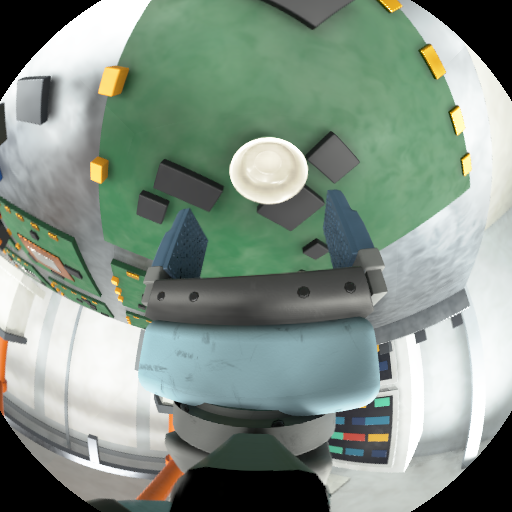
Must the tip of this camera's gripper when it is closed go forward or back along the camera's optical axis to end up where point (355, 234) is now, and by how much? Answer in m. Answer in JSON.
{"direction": "back", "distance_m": 0.049}

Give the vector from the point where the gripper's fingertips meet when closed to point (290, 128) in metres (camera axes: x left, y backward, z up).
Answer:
(-0.028, -0.002, 0.085)

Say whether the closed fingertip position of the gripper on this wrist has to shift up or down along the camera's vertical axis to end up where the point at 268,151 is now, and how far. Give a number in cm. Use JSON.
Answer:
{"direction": "up", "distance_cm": 5.7}

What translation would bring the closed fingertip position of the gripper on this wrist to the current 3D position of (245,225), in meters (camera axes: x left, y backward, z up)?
(0.017, -0.109, 0.012)

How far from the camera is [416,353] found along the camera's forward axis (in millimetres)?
1257

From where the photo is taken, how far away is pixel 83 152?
13.4 centimetres

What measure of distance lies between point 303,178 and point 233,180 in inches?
2.15

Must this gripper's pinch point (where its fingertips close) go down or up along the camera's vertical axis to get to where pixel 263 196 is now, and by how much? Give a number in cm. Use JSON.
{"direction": "up", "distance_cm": 2.3}

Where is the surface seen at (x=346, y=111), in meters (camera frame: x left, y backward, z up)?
(-0.080, -0.109, 0.127)

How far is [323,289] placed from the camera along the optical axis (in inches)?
2.41

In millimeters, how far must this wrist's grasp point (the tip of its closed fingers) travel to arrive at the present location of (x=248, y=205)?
87

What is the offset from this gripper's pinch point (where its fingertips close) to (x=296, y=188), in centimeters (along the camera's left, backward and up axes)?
(-3.0, -0.9, 2.7)

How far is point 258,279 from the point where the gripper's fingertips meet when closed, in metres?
0.070

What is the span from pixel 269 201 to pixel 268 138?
0.056m

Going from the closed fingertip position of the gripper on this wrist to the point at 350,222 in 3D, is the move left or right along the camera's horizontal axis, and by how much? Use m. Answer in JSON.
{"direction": "right", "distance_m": 0.047}

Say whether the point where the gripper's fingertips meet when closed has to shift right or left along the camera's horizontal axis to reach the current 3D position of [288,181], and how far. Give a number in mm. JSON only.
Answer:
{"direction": "right", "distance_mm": 26}

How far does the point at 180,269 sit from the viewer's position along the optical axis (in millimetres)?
104

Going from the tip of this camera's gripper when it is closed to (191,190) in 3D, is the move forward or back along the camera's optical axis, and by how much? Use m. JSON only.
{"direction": "forward", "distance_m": 0.047}

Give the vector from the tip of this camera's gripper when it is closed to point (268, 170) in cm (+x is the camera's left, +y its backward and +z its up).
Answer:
(-0.8, -1.8, 4.7)

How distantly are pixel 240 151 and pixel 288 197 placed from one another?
5.6 centimetres
